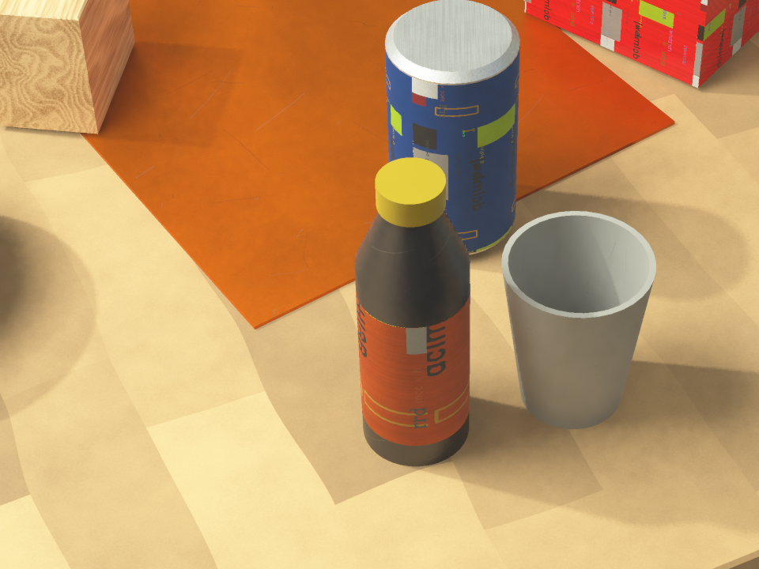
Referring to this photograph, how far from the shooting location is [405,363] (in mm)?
866

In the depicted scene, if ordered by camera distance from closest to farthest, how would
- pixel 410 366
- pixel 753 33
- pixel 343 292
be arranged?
pixel 410 366, pixel 343 292, pixel 753 33

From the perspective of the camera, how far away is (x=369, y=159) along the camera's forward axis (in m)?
1.071

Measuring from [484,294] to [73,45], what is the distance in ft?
0.857

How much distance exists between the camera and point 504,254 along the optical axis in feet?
2.924

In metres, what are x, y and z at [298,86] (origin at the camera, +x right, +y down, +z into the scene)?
(-0.047, -0.114, 1.118)

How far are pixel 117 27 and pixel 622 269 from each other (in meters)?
0.357

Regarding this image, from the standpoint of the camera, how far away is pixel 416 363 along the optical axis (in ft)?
2.840

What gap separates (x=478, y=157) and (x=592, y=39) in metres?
0.205

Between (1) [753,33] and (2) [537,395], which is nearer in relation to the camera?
(2) [537,395]

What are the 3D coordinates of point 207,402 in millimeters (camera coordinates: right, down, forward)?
(-84, 58, 948)

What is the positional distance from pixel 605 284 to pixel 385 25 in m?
0.295

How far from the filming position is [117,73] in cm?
111.9

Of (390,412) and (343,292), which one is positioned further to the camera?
(343,292)

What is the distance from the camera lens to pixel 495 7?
3.826ft

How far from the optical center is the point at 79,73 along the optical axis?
1.062m

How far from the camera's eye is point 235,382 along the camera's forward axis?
3.141 ft
